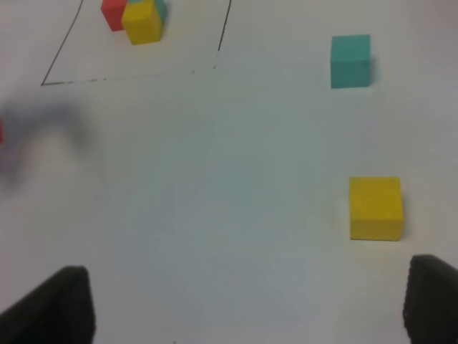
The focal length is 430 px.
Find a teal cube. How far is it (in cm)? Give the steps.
Position in the image: (351, 51)
Edges: (349, 36), (351, 86)
Size in the image = √((351 - 349)² + (86 - 36)²) = 50 px
Real size ≈ 5.2 cm
Depth = focal length · real size / size in the image = 430 · 5.2 / 50 = 44.7 cm
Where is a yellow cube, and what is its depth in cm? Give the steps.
Position in the image: (376, 196)
Edges: (376, 177), (376, 239)
Size in the image = 239 - 177 = 62 px
Real size ≈ 5.0 cm
Depth = focal length · real size / size in the image = 430 · 5.0 / 62 = 34.7 cm
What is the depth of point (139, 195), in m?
0.422
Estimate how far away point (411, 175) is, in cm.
38.7
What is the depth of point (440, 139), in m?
0.406
